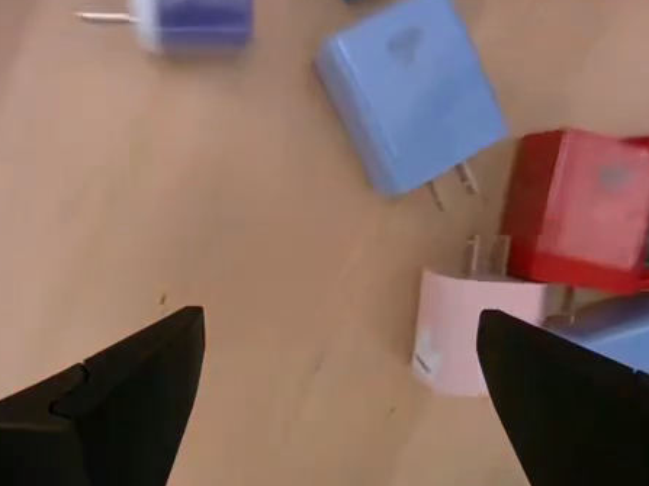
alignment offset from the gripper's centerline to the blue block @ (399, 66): Right by 0.021 m and up by 0.058 m.
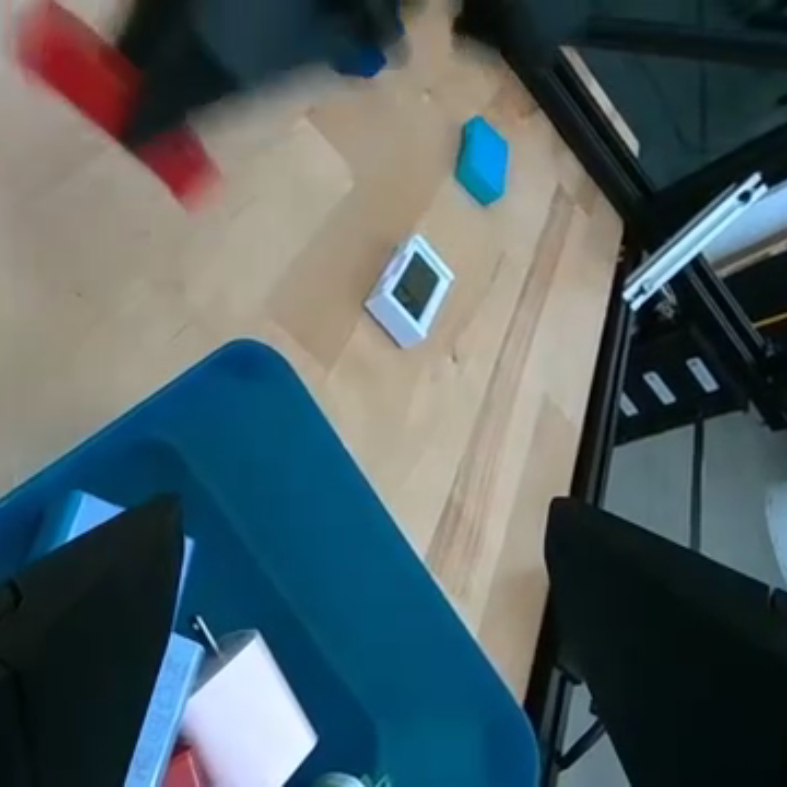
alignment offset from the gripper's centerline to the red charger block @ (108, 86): Left by 0.060 m and up by 0.070 m.
